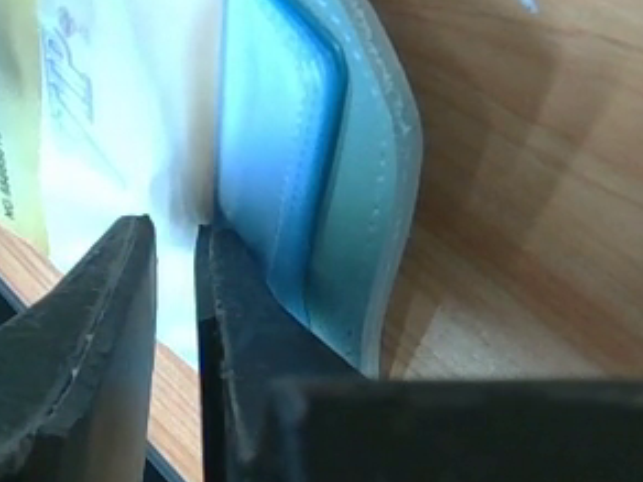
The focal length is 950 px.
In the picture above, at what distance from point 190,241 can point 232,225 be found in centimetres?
1.1

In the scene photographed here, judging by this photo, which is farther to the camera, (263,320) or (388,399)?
(263,320)

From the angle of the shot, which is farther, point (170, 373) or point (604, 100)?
point (170, 373)

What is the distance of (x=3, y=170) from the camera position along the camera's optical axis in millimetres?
171

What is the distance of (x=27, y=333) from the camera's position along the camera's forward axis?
9.6 centimetres

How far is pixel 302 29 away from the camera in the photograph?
0.345 ft

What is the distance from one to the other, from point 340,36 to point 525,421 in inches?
2.97

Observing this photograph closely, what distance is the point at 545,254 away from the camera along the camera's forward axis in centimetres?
11.1

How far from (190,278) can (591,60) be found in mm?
79

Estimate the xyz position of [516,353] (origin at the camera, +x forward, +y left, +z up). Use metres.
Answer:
(0.123, -0.024, -0.014)

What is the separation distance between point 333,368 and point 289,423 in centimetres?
5.6

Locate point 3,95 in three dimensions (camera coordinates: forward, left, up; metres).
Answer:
(0.155, 0.054, 0.025)

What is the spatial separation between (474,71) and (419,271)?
0.109 ft

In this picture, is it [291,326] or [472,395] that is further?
[291,326]

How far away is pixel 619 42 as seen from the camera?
0.297 ft

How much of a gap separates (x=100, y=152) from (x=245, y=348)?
66 millimetres

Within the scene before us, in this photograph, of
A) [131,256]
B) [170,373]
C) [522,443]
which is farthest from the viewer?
[170,373]

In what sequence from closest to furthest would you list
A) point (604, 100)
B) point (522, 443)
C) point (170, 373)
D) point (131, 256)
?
point (522, 443) → point (604, 100) → point (131, 256) → point (170, 373)

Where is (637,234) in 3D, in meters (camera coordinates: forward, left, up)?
(0.101, -0.032, 0.001)

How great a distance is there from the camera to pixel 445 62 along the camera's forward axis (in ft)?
0.350

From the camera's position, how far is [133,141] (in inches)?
5.51

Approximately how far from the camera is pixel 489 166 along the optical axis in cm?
11.0

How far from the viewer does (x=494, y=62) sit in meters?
0.102
